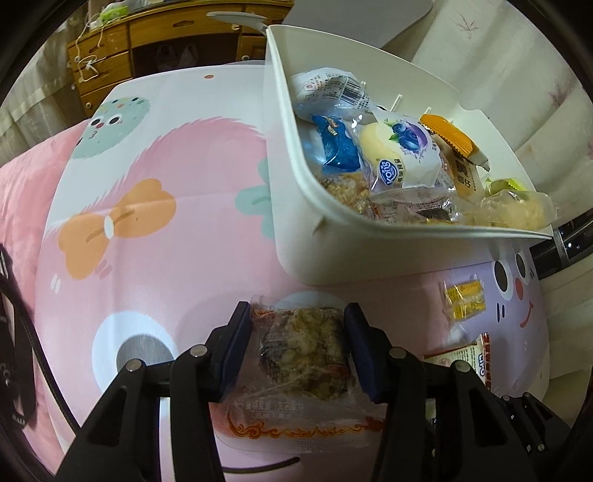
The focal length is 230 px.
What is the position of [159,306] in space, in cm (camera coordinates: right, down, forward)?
(-8.0, 3.3, 11.5)

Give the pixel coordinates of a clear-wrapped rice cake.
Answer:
[304,350]

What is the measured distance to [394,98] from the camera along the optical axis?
238 mm

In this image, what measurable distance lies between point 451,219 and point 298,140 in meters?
0.154

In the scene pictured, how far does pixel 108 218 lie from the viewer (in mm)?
126

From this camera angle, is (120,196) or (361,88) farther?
(361,88)

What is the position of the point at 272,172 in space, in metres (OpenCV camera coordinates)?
(-0.015, -0.050, 0.140)

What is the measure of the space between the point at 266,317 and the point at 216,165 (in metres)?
0.122

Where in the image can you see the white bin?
(293, 208)

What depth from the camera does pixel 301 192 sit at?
61 mm

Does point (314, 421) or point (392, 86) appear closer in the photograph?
point (314, 421)

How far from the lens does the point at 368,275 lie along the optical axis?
128 millimetres

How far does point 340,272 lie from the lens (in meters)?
0.111

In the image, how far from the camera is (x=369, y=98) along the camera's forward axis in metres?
0.171

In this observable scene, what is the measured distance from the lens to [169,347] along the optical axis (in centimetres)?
10.8

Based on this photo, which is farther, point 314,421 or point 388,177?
point 388,177

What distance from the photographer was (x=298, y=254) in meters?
0.101

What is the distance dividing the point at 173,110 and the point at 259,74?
0.136m

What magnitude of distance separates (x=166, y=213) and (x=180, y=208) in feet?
0.034
